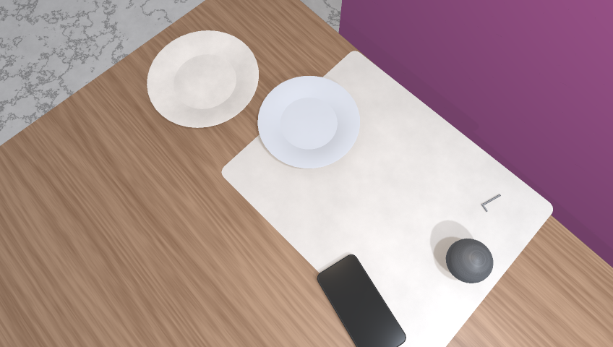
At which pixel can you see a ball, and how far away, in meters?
(469, 260), 0.549 meters

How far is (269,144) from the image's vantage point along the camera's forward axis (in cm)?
66.6

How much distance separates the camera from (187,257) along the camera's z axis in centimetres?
62.0

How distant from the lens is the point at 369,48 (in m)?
1.272

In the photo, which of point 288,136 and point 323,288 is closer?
point 323,288

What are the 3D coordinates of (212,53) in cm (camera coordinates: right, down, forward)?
(-18.2, -23.4, 73.8)

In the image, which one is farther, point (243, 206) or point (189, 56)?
point (189, 56)

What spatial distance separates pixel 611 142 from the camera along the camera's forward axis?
81.5cm

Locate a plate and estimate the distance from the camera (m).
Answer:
(309, 121), 0.689 m

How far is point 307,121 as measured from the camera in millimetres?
689

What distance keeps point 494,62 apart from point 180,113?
2.397ft

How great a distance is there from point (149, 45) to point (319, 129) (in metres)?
0.382

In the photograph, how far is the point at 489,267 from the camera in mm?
551

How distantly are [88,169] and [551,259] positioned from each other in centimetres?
79.6

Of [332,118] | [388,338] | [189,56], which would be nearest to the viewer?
[388,338]

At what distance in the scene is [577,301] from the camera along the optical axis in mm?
592

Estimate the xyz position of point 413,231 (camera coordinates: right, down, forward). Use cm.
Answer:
(17.6, 9.6, 62.8)

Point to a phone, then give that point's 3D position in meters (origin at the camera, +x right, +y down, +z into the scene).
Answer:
[360,305], at (0.083, 0.203, 0.585)

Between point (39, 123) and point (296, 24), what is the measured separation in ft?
1.704

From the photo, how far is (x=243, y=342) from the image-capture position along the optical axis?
0.579 m
